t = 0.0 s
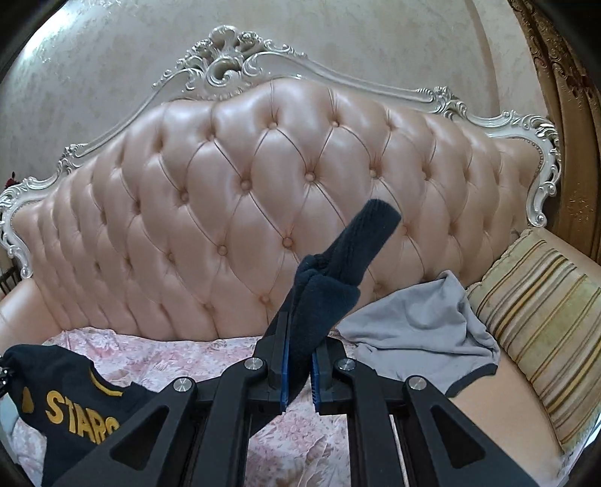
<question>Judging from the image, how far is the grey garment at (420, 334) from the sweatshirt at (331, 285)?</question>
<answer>438mm</answer>
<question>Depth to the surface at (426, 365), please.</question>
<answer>347mm</answer>
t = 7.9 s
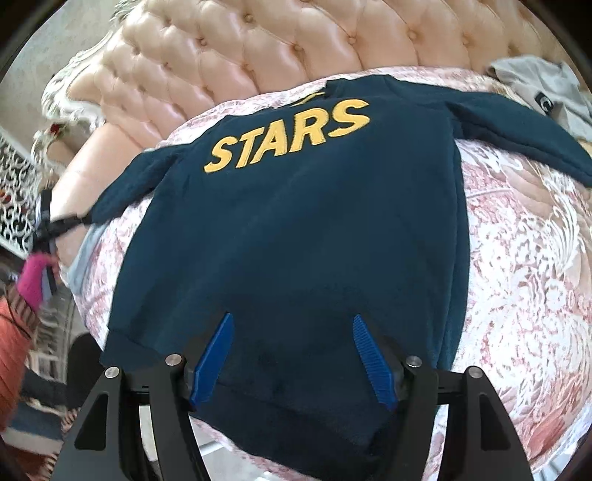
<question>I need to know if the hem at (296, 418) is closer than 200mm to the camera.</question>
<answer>Yep</answer>
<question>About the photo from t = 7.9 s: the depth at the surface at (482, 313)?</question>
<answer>94mm</answer>
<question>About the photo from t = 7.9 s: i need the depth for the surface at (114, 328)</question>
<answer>178mm</answer>
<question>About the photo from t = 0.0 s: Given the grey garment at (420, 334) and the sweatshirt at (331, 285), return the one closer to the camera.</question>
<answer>The sweatshirt</answer>
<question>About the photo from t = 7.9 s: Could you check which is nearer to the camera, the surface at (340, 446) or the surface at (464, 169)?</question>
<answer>The surface at (340, 446)</answer>
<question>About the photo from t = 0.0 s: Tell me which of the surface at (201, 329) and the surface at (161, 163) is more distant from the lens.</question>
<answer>The surface at (201, 329)</answer>
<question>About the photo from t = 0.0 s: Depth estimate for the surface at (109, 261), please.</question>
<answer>455mm</answer>
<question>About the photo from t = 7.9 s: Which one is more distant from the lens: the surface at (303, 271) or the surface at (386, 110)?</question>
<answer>The surface at (386, 110)</answer>
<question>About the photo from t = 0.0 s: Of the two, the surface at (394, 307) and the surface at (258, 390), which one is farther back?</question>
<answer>The surface at (394, 307)</answer>
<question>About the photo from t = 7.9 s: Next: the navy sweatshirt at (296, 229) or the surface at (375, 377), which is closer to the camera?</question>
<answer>The surface at (375, 377)</answer>
